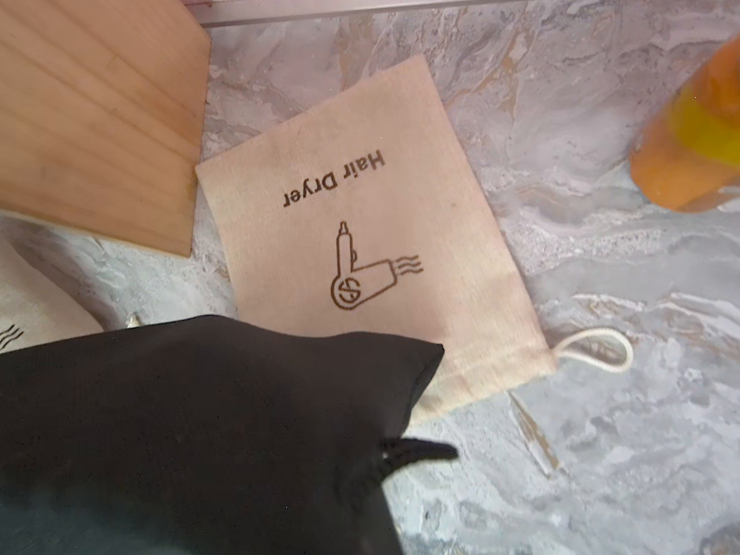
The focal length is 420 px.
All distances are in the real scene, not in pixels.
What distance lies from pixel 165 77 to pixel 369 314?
0.780 ft

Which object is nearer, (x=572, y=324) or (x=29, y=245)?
(x=572, y=324)

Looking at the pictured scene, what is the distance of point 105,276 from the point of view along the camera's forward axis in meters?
0.364

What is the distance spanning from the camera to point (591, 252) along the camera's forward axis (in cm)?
30.2

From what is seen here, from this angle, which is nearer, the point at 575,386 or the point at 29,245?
the point at 575,386

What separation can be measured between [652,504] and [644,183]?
0.604ft

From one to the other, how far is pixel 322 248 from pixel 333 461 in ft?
0.828

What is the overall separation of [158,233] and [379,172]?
0.586 feet

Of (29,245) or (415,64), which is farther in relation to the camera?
(29,245)

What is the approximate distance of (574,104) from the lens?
31.3cm

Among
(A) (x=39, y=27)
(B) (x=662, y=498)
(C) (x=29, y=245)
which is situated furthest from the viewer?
(C) (x=29, y=245)

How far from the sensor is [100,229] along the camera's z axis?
9.99 inches

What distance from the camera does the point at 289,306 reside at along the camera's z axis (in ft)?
1.085

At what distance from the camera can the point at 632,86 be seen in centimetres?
30.8

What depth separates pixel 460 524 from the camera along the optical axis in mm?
298

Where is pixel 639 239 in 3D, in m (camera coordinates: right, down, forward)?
(0.179, -0.026, 0.297)

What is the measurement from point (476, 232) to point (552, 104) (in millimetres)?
107

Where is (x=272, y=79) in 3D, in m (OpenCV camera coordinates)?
(-0.089, -0.168, 0.358)

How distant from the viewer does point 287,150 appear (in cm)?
34.7

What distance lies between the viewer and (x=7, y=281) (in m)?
0.320

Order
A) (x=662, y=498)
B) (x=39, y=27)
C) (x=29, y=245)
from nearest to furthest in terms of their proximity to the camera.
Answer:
(x=39, y=27)
(x=662, y=498)
(x=29, y=245)

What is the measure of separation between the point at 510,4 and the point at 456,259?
0.654 feet

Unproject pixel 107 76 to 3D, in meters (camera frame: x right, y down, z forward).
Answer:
(-0.173, -0.124, 0.250)
